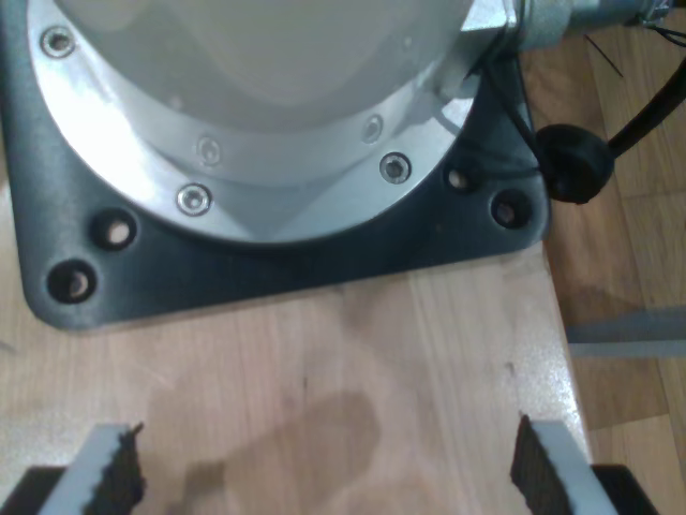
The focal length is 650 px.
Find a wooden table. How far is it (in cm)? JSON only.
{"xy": [322, 355], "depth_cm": 18.7}
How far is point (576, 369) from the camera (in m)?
0.962
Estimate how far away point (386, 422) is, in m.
0.187
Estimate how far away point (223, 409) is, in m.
0.181
